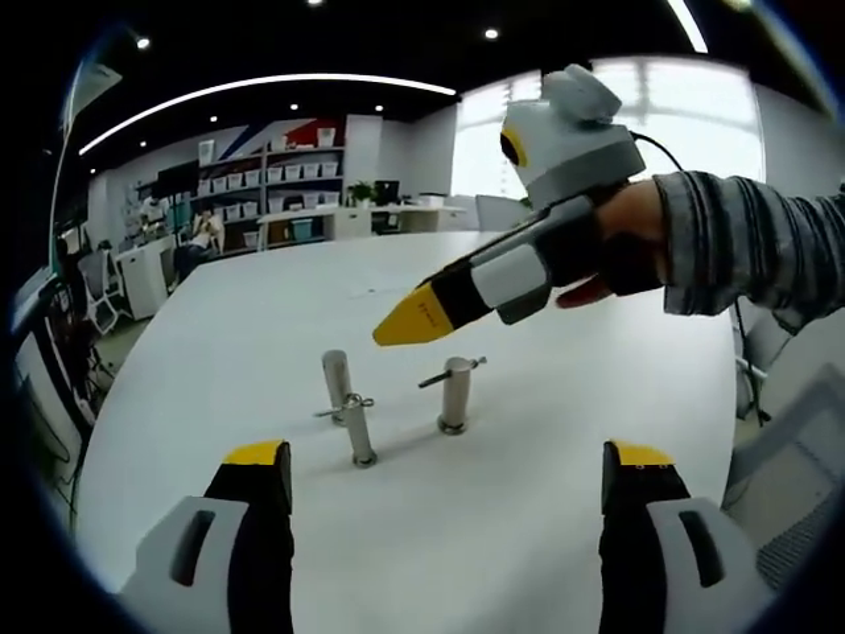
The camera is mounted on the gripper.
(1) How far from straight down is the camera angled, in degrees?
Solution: 65
